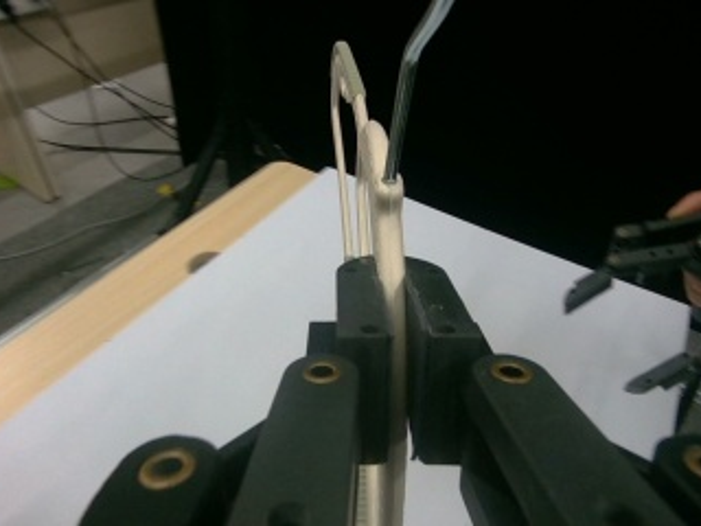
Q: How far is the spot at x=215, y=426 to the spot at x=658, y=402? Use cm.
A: Approximately 41.7 cm.
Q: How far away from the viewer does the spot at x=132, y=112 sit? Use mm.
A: Approximately 2060 mm.
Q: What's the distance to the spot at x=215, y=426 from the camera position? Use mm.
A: Approximately 407 mm.
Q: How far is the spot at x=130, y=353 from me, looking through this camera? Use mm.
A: Approximately 454 mm.
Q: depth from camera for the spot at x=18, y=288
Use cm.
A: Approximately 132.2 cm.
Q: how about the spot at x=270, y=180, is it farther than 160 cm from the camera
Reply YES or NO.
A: NO.
